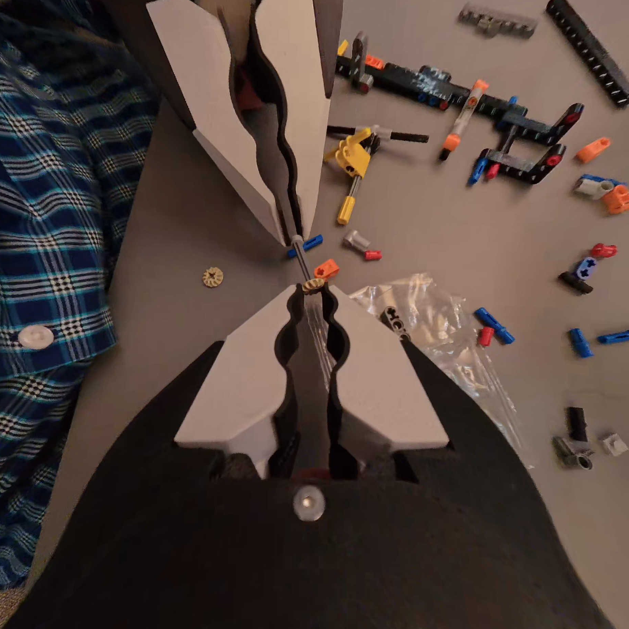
Who is nearer to the camera, the point at (319,261) or the point at (31,341)?
the point at (31,341)

Straight-line distance, the point at (31,341) to the point at (58,274)?
0.030 meters

I want the depth gap: how far behind the point at (570,456) is the point at (505,282)?
0.029 meters

Who's farther from the camera here, the point at (403,591) or the point at (452,341)?
the point at (452,341)

Report the depth value at the point at (58,274).
0.122 meters

